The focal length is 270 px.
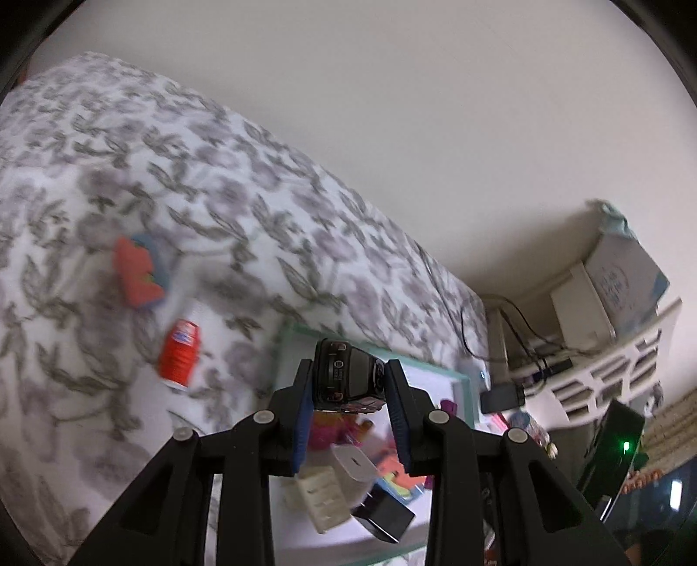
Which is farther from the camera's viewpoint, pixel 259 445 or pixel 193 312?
pixel 193 312

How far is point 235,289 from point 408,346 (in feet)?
0.785

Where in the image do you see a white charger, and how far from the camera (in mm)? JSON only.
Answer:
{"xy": [352, 463], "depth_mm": 185}

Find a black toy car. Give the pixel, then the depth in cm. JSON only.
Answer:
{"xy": [346, 376], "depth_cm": 11.1}

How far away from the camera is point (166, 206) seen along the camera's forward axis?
0.226 metres

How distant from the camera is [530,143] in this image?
0.331 m

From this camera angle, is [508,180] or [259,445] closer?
[259,445]

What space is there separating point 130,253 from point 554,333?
0.977 meters

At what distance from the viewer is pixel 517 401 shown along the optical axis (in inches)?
12.43

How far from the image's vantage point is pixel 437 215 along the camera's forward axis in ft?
1.565

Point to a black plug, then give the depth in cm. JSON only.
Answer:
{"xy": [384, 513], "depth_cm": 19.2}

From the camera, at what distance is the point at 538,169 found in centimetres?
36.2

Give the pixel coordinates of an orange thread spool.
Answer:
[178,353]

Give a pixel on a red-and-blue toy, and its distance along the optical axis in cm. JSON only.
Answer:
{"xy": [139, 272], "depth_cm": 17.1}

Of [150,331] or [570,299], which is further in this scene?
[570,299]

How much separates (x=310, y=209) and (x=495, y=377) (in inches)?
20.54

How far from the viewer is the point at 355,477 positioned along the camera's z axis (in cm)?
17.2

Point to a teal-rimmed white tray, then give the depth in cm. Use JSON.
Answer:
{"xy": [462, 378], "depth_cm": 37.0}

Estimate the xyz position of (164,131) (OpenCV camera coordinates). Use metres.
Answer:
(-0.260, -0.239, 0.257)

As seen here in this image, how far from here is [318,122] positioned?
0.378 metres

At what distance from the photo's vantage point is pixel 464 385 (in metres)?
0.369

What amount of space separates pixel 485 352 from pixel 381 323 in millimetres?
307

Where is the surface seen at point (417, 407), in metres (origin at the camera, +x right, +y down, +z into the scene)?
(0.023, 0.036, 0.083)
